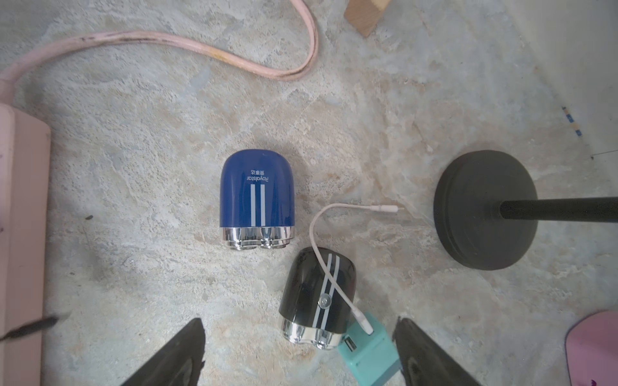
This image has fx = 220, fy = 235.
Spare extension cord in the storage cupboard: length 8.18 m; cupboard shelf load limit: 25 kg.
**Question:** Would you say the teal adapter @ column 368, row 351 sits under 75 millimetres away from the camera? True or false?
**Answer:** False.

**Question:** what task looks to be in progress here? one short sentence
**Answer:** The gripper seems to be reaching toward the items on the surface, but the exact task isn't clear.

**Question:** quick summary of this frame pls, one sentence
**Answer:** Two electric shavers, one blue and one black, lie on a mottled grey surface with a short white cable, a teal block, a round black base with a pole and some pinkish items around the edges.

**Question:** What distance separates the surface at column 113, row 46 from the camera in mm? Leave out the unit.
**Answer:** 169

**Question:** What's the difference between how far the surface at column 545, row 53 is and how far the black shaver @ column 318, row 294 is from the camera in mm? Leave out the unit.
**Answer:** 89

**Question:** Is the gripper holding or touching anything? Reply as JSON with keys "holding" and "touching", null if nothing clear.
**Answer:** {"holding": null, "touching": null}

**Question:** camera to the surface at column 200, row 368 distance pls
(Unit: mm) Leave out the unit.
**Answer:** 88

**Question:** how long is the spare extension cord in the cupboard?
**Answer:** 8.18 m

